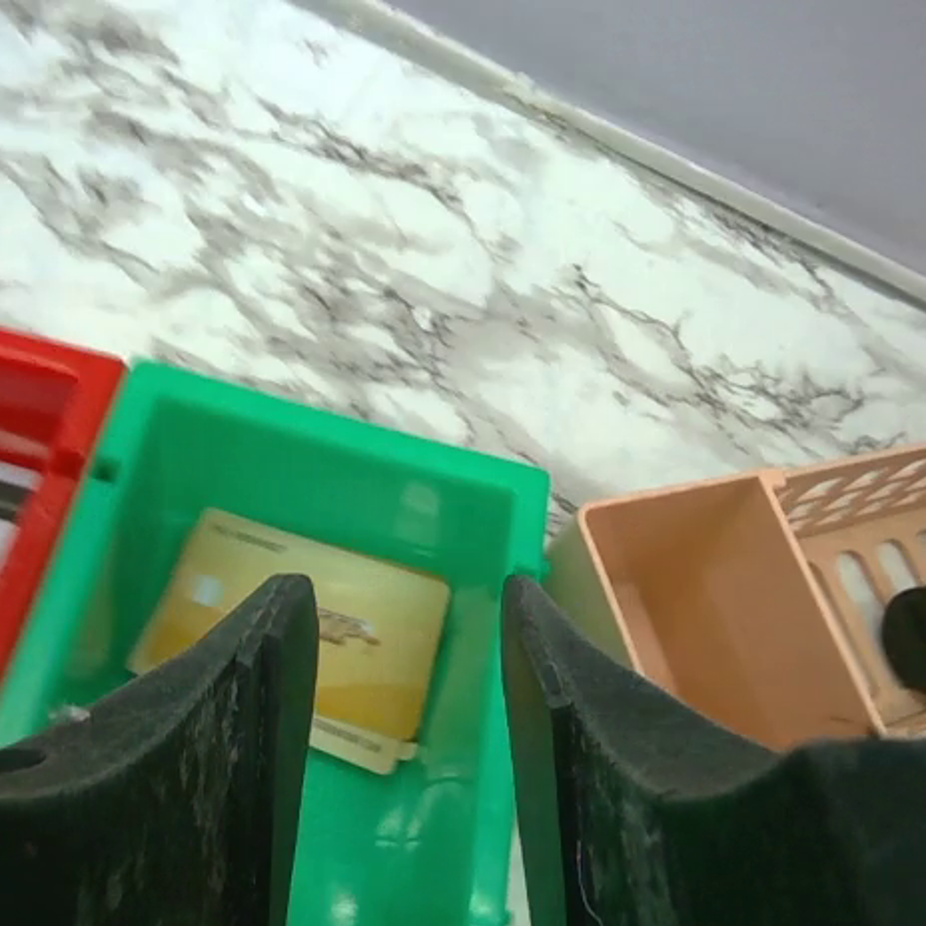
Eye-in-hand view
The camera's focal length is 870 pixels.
Q1. fingertips short of the gold credit card @ 380,599 after moving the gripper 40 mm forward?
A1. Yes.

Q2. Looking at the picture, are the fingertips to the right or to the left of the green bin @ 364,487?
A2. Right.

Q3. From the camera's viewpoint, is the gripper to the left of the gold credit card @ 380,599?
A3. No.

Q4. Would the gripper's fingertips stop short of the green bin @ 364,487 on a forward move of 190 mm?
A4. No.

